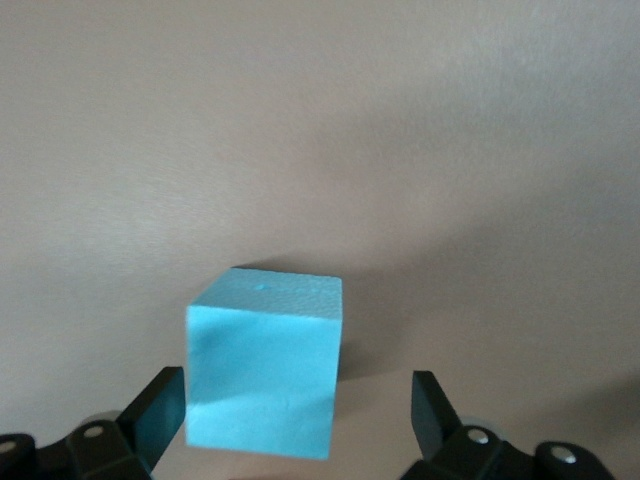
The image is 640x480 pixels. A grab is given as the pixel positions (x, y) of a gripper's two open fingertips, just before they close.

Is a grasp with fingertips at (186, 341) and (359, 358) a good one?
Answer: Yes

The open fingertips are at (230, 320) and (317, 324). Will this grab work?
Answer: No

